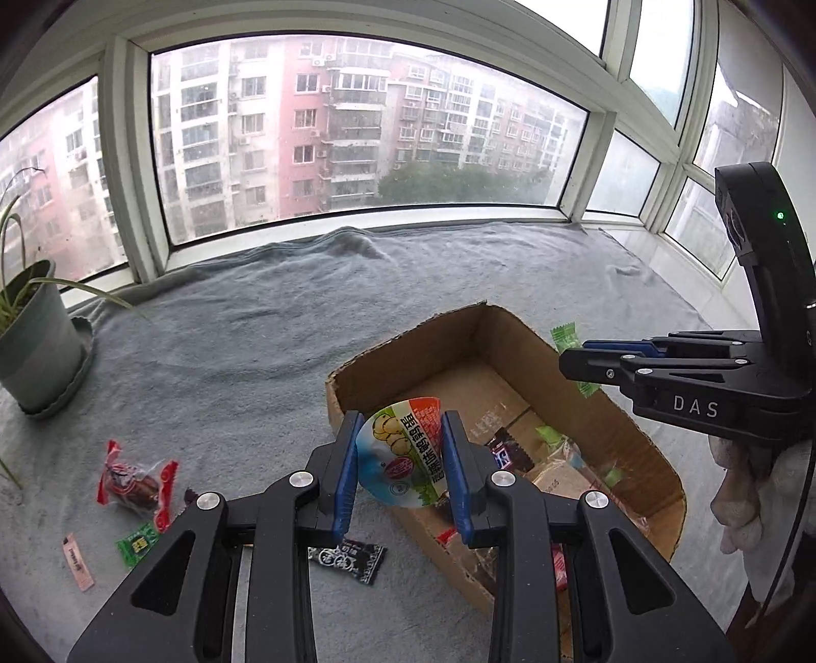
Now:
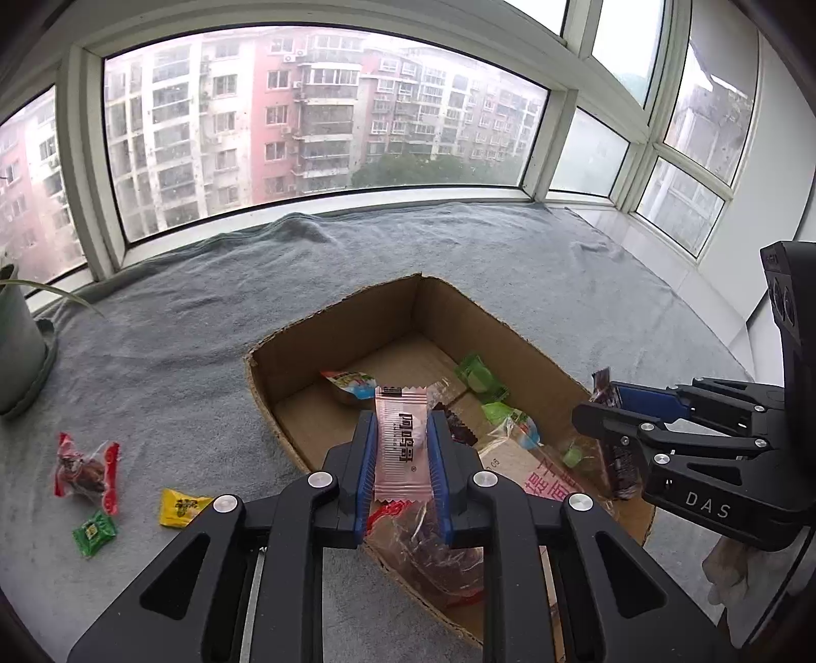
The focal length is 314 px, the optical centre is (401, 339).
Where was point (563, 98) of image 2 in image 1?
[602, 120]
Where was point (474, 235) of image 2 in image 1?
[518, 257]
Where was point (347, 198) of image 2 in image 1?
[395, 213]
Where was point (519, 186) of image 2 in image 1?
[557, 207]
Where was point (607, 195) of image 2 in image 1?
[637, 215]
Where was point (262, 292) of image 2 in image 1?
[320, 307]
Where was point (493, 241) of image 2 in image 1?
[537, 264]
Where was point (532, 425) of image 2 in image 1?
[576, 448]
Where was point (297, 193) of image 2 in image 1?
[347, 205]
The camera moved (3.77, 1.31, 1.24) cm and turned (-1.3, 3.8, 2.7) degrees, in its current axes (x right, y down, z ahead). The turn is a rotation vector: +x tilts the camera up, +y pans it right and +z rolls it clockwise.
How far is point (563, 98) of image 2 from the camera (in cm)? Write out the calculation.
In image 1: (602, 120)
Lens distortion: too large to triangulate
Depth by eye ≈ 49.0 cm
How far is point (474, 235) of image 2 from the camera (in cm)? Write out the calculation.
In image 1: (518, 257)
Lens distortion: too large to triangulate
Depth by eye ≈ 48.0 cm
